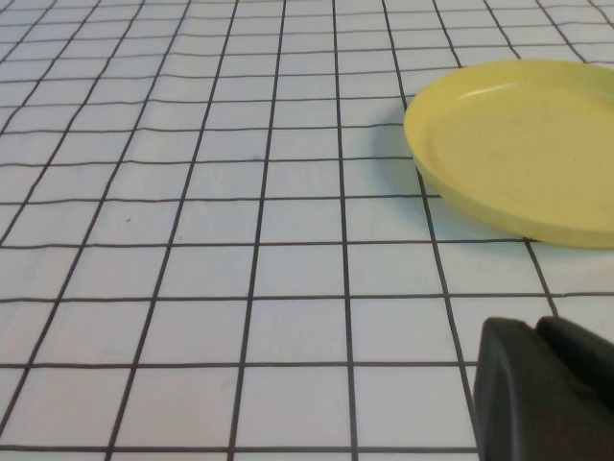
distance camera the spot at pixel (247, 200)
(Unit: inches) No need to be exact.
13 in

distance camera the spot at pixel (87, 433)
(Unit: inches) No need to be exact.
9 in

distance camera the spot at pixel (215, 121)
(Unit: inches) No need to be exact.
16 in

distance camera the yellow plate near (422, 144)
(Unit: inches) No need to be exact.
14 in

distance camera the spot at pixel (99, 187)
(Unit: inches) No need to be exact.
14 in

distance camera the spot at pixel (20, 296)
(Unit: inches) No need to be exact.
11 in

